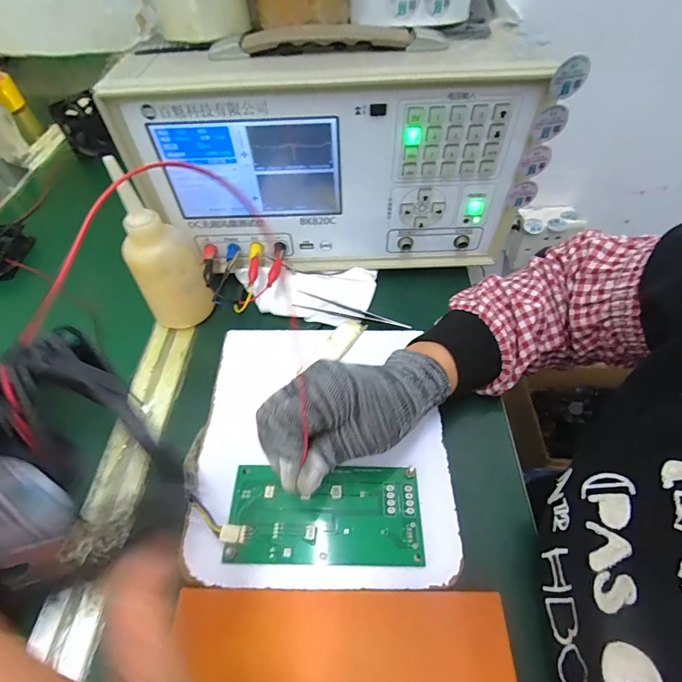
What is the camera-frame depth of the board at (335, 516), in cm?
26.9
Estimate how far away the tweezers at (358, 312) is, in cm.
39.0
